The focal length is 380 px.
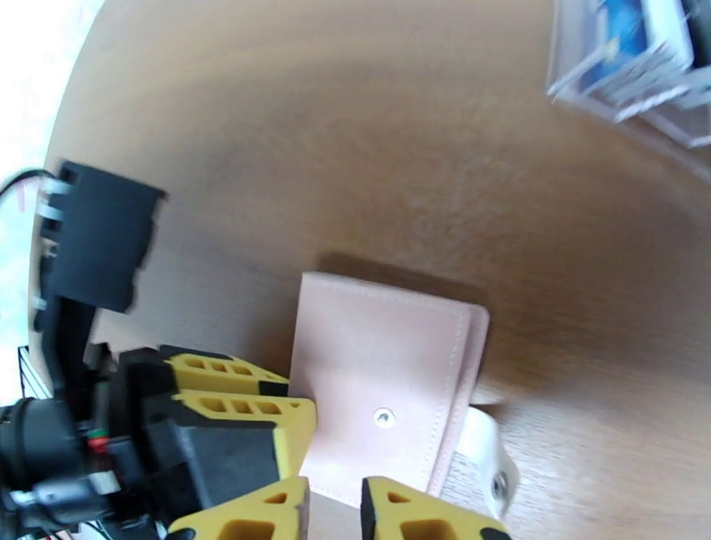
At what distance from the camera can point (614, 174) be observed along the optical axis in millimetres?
116

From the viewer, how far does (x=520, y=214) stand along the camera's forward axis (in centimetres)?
13.5

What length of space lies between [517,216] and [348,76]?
0.10 m

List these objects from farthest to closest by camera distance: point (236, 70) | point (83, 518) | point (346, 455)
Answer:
point (236, 70)
point (346, 455)
point (83, 518)

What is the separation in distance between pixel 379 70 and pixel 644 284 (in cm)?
15.2

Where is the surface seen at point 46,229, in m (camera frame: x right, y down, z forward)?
(-0.103, -0.022, 0.093)

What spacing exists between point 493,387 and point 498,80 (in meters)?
0.13

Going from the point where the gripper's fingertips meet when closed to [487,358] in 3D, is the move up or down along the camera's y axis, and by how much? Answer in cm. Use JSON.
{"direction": "up", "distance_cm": 2.3}

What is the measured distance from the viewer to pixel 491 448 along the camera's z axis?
0.13m

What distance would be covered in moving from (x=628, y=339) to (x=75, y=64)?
643 millimetres

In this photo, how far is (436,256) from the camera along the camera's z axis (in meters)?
0.15

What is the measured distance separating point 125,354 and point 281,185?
0.11 m

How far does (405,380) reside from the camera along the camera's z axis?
14.7 cm

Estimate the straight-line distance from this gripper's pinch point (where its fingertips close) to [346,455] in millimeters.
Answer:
74

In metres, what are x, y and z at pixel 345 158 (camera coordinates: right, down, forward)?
(-0.002, -0.062, 0.165)

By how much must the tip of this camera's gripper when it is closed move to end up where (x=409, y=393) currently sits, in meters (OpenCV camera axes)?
(0.022, -0.009, 0.057)

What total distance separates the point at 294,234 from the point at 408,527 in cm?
14.3

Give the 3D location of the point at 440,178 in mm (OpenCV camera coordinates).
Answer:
(38, -48, 148)

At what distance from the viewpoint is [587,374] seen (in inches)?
4.96

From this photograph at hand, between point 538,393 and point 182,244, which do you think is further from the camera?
point 182,244

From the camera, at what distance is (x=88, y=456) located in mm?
96

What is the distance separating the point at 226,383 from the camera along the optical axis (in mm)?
155

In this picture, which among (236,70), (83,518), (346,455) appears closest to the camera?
(83,518)

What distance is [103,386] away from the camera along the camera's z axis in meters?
0.12

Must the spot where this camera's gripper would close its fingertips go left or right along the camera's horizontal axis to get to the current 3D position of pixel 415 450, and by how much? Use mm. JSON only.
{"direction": "right", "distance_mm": 26}

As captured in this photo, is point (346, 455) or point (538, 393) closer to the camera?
point (538, 393)

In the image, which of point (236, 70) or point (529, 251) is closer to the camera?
point (529, 251)
